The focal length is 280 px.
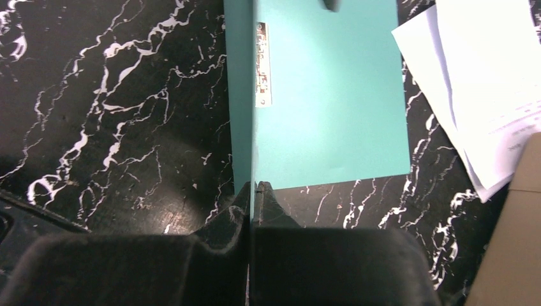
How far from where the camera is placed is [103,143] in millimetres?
304

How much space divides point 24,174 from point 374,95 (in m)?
0.424

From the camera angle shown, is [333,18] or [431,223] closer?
[333,18]

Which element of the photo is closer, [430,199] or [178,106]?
[178,106]

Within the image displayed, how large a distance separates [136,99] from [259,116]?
14.2cm

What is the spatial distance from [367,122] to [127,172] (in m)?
0.306

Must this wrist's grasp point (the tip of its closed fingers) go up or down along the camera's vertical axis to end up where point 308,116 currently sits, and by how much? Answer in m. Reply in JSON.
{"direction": "up", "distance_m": 0.067}

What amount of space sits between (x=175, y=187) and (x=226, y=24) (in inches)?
8.03

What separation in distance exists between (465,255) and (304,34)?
1.313 feet

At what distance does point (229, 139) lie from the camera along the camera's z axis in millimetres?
336

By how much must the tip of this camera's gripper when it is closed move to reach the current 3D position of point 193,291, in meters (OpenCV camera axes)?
(-0.003, 0.001, -0.112)

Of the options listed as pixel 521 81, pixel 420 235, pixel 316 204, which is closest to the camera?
pixel 316 204

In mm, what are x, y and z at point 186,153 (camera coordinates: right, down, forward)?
(-99, -2, 324)

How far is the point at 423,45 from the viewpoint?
15.86 inches

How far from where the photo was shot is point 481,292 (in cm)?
38.6

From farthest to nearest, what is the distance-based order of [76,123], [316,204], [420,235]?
1. [420,235]
2. [316,204]
3. [76,123]

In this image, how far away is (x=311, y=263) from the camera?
31mm

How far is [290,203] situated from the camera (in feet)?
1.153

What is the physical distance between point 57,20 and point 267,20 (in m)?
0.234

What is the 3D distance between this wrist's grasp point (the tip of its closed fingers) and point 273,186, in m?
0.196

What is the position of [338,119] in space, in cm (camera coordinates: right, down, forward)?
(8.9, -4.8, 36.5)

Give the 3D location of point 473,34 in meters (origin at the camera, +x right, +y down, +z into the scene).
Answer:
(0.313, -0.189, 0.424)

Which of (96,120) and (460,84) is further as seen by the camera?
(460,84)

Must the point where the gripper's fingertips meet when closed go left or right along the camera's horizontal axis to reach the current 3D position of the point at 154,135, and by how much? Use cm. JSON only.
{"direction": "left", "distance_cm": 12.6}

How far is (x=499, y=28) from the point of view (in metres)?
0.436

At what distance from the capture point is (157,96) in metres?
0.318

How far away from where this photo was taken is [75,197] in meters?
0.297
